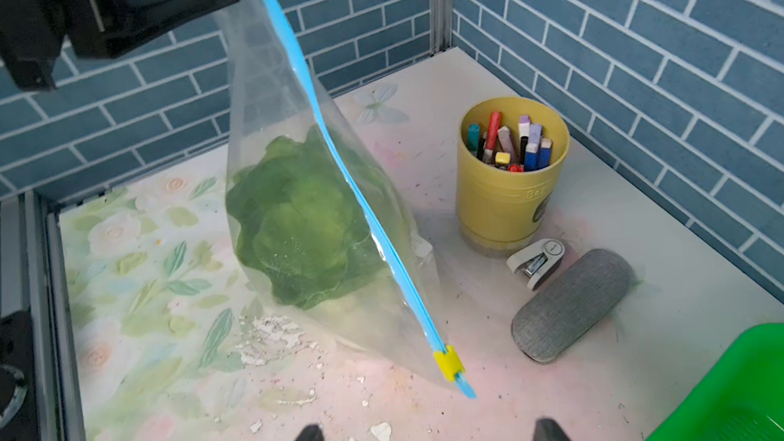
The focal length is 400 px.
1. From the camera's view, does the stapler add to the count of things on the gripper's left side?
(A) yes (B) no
(B)
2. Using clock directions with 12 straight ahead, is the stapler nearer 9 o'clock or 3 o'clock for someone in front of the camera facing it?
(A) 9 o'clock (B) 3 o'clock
(A)
